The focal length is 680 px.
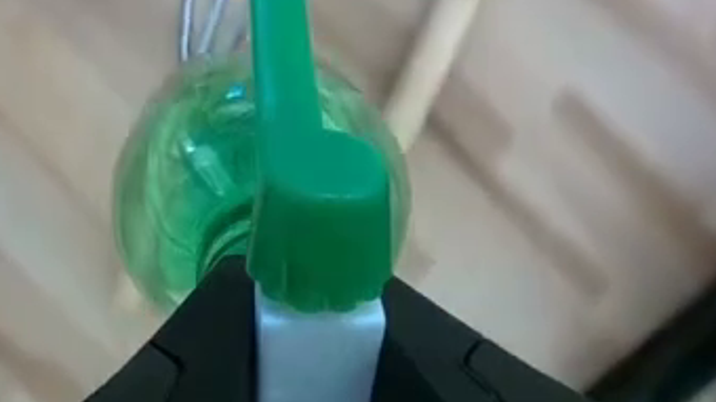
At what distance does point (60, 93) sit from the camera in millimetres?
284

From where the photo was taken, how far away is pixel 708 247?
30.5 cm

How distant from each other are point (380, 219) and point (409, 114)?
20.9 cm

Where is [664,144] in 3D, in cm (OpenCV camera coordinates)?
(12.1, -2.3, 29.7)

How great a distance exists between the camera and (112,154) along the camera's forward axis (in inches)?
11.39

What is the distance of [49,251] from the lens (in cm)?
29.6

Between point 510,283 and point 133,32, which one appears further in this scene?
point 510,283

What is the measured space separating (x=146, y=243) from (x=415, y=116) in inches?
6.65

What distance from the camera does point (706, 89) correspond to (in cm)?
29.4

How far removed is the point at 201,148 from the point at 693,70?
0.771ft

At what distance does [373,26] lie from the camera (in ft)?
0.936

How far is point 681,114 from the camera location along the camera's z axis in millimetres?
296

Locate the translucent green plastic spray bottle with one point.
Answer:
(251, 179)

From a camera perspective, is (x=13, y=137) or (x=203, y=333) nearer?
(x=203, y=333)

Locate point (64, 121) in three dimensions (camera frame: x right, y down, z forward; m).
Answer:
(-0.130, -0.035, 0.286)

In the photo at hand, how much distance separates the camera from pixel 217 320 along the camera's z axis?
0.259 feet

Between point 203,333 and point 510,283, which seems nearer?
point 203,333

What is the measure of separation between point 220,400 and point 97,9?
259 mm
